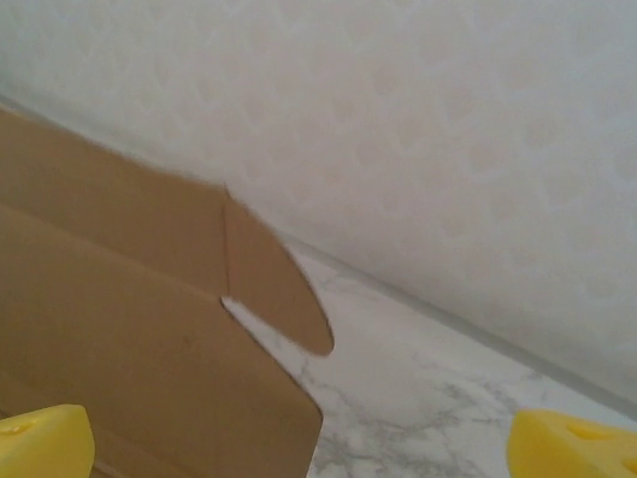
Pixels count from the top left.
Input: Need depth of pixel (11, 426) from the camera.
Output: 7.8 cm
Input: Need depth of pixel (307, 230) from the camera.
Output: 53.2 cm
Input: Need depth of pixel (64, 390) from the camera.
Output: 26.5 cm
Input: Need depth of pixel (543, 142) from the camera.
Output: 36.2 cm
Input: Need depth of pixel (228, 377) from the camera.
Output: 18.6 cm
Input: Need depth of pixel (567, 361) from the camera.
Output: 44.3 cm
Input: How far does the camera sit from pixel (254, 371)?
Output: 17.7 cm
